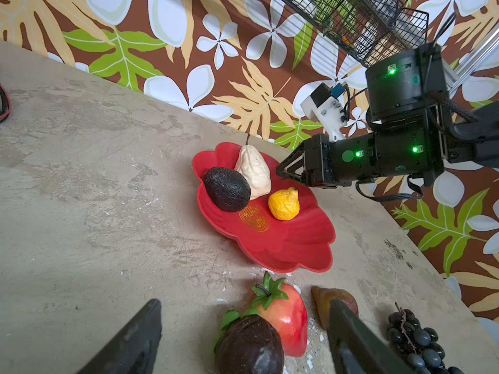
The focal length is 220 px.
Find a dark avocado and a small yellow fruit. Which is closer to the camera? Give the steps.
Dark avocado: at (228, 189), depth ~ 31.1 cm
Small yellow fruit: at (283, 203), depth ~ 37.8 cm
Compare the depths: 31.1 < 37.8
Answer: dark avocado
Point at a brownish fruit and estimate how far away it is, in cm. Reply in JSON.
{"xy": [320, 292], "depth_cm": 30.1}
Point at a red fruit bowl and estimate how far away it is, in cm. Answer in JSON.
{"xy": [286, 245], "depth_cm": 36.0}
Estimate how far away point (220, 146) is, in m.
0.37
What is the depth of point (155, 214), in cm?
28.2
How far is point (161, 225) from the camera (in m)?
0.28
